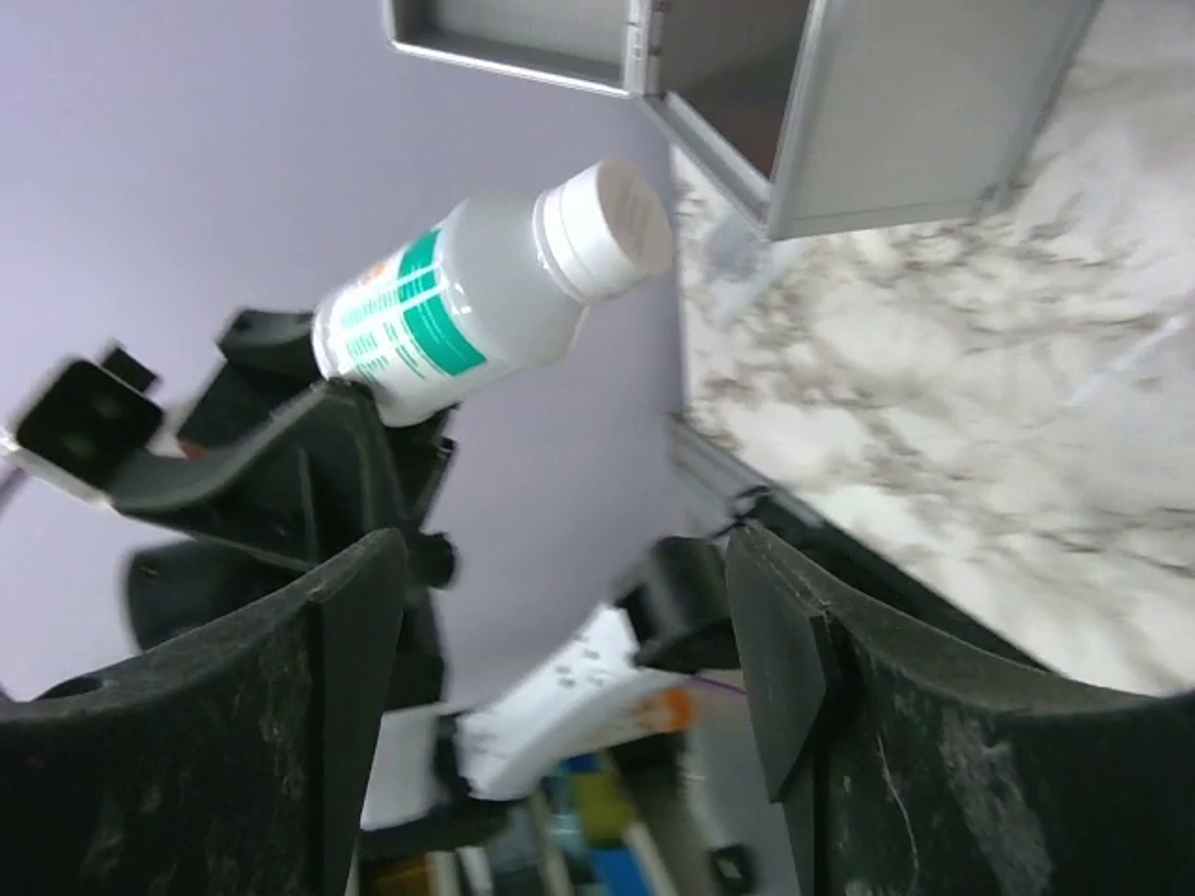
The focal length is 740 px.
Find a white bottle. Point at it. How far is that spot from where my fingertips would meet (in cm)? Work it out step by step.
Where the fingertips would meet: at (567, 541), depth ≈ 14.9 cm
White bottle: at (482, 299), depth ≈ 16.8 cm
Ahead = object depth - fingertip depth = 16.8 - 14.9 = 1.9 cm
Right of the fingertips ≈ -2.0 cm
Down from the fingertips ≈ -5.3 cm
Distance = √(ahead² + right² + down²) = √(1.9² + (-2.0)² + (-5.3)²) = 6.0 cm
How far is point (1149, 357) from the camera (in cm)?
27.6
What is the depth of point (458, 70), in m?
0.614
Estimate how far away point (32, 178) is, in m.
0.552
